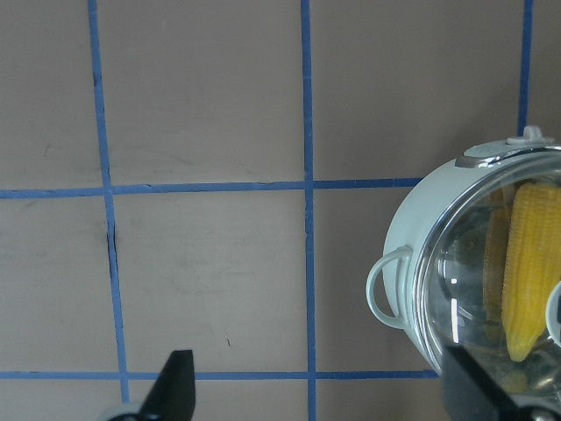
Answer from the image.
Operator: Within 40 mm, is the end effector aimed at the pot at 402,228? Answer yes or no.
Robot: no
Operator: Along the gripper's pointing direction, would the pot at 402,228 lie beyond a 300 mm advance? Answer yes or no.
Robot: no
